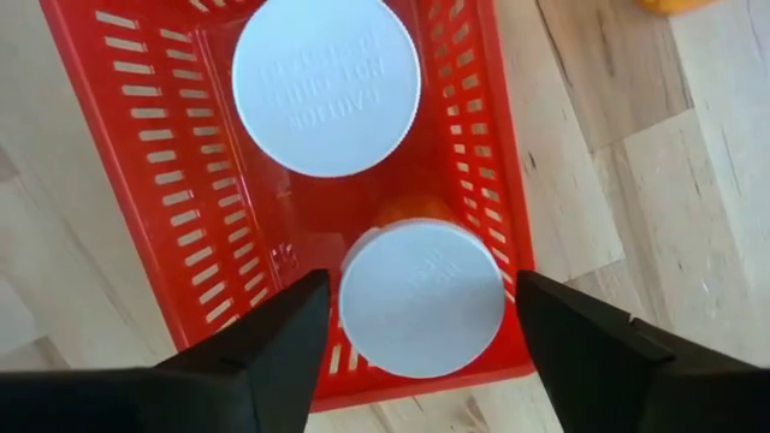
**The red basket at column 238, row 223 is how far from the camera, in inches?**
6.2 inches.

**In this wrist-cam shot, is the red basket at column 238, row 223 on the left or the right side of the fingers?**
Left.

